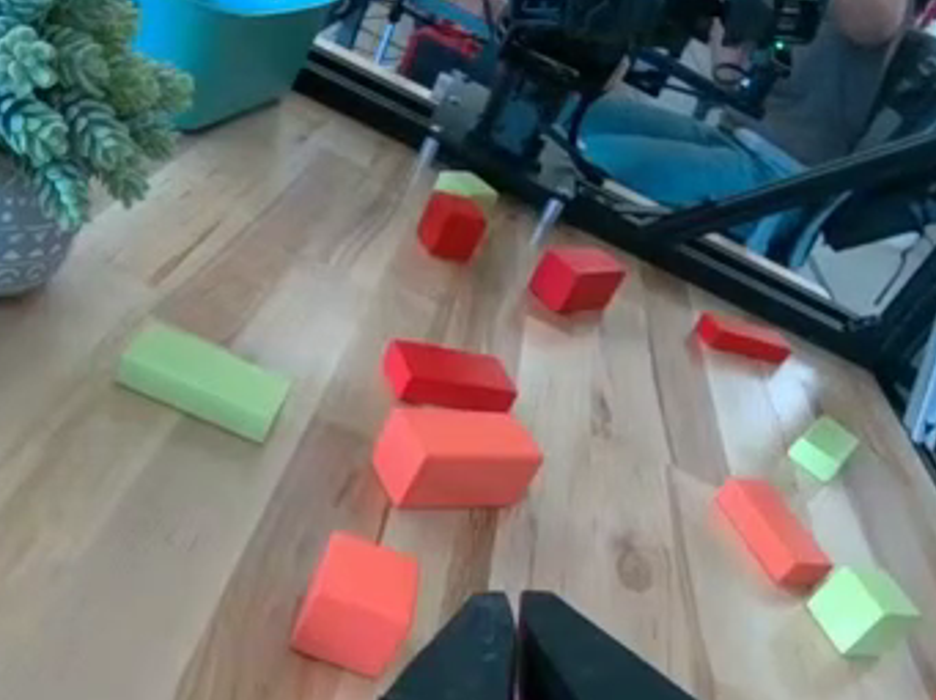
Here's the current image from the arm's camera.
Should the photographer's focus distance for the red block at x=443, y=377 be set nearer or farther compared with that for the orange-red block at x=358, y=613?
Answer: farther
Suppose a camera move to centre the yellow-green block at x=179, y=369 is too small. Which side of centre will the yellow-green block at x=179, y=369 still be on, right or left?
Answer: left
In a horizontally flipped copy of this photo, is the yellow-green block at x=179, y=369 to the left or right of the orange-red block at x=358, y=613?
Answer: right
